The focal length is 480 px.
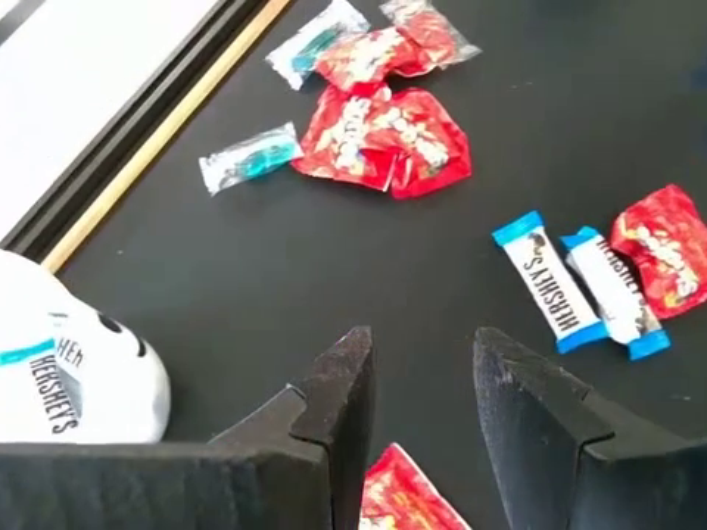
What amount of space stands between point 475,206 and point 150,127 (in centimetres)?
25.3

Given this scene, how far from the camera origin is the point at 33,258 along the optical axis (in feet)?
1.168

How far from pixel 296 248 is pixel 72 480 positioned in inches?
12.11

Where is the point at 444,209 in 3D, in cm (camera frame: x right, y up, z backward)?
(6.5, 3.9, -33.8)

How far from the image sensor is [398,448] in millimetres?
298

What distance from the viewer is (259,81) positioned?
37.9 centimetres

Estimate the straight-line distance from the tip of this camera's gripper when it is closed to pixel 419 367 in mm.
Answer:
209

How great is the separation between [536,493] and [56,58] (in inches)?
19.56

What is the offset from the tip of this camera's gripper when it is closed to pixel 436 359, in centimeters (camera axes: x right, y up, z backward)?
(3.7, -4.3, -20.2)

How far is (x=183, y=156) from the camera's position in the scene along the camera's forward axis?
36.9 centimetres

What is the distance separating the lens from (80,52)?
1.381 feet

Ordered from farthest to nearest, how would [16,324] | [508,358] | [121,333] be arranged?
[16,324] > [121,333] > [508,358]

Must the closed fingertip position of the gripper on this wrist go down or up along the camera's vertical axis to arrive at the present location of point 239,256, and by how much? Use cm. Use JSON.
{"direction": "up", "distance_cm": 2.6}

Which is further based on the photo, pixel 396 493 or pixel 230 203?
pixel 230 203

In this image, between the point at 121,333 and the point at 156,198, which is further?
the point at 156,198

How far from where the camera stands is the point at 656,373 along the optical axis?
29.3 centimetres

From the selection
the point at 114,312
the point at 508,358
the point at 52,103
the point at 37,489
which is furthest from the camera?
the point at 52,103

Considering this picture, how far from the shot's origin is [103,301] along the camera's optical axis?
346mm

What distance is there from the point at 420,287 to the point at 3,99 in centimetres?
38.6

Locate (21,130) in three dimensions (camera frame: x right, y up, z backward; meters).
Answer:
(-0.271, 0.110, -0.406)

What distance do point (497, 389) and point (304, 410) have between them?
0.039 meters

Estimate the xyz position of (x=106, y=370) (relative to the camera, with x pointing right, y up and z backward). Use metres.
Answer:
(-0.122, -0.052, -0.244)

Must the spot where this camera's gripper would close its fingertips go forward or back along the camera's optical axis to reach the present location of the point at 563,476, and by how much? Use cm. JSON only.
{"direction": "back", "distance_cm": 4.6}

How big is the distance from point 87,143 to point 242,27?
0.495 ft

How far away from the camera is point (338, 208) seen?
1.136 feet

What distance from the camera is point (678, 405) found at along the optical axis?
0.286 metres
